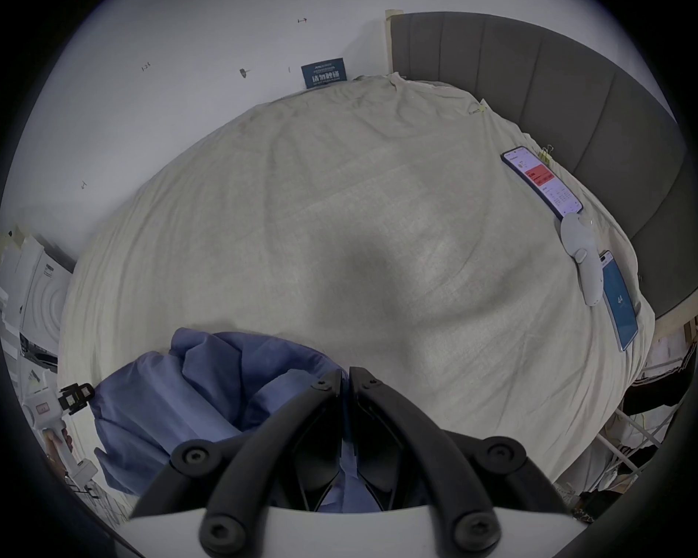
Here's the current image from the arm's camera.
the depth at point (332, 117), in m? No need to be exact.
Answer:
About 0.38m.
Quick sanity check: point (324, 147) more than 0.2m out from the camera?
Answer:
Yes.
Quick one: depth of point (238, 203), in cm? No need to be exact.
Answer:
About 29cm.
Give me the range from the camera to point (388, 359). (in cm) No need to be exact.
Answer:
About 18cm.
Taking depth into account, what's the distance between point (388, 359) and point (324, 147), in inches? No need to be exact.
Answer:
About 14in.
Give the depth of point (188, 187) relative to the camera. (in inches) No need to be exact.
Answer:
About 14in.
